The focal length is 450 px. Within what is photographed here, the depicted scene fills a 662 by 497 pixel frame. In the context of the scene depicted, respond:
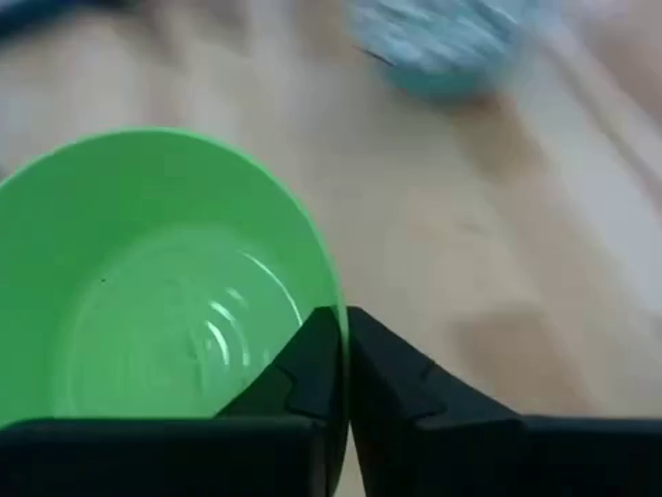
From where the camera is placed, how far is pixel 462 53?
250 millimetres

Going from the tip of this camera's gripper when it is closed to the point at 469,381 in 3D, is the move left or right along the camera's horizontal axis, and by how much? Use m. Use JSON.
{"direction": "right", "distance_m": 0.064}

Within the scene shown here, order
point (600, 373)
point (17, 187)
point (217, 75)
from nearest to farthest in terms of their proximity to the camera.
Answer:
point (17, 187) → point (600, 373) → point (217, 75)

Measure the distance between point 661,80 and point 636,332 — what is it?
0.162 metres

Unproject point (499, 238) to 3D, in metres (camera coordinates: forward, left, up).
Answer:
(0.252, -0.092, 0.006)

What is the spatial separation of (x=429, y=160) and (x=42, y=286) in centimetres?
22.6

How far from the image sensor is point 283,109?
33.5cm

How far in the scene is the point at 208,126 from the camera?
0.343m

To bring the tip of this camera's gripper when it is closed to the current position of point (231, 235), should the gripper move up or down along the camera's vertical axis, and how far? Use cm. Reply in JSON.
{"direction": "up", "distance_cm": 2.4}

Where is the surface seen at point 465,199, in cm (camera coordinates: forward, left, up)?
(26.8, -7.8, 2.9)

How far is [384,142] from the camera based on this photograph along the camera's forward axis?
30.0 centimetres

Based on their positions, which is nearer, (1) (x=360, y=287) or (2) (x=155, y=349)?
(2) (x=155, y=349)

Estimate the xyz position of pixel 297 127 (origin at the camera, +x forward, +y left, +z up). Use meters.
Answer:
(0.322, 0.025, 0.087)

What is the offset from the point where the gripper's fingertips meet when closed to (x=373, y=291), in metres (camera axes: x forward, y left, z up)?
(0.141, -0.021, -0.004)

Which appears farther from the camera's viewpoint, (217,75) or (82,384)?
(217,75)

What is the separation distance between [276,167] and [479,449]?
0.922 feet

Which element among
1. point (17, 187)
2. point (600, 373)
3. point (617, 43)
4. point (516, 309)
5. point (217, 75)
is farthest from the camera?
point (217, 75)

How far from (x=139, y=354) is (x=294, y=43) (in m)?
0.312

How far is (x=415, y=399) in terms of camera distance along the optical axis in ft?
0.210

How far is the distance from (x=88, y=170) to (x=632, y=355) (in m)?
0.236

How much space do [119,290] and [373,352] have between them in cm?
9.5

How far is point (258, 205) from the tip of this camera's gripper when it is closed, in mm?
40

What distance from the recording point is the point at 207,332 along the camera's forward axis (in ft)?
0.430

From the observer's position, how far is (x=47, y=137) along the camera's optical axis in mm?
380

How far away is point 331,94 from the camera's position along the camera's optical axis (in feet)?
1.087

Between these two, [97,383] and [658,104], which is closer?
[97,383]

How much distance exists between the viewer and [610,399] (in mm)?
205
